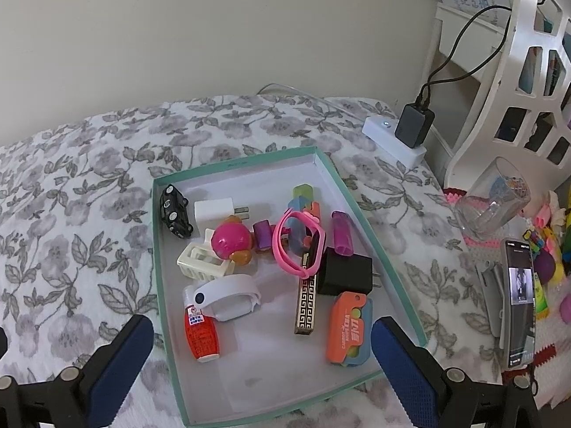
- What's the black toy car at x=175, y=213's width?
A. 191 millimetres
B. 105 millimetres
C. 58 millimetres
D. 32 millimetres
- D
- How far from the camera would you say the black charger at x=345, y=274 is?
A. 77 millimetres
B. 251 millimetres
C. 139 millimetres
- B
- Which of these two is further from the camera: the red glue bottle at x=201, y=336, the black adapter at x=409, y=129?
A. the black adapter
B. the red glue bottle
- A
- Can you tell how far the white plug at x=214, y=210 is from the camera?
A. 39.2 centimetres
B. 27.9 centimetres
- B
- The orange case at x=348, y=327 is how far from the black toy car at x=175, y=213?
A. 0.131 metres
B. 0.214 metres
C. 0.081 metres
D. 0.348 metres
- B
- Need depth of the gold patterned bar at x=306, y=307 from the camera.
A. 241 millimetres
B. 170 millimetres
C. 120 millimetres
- A
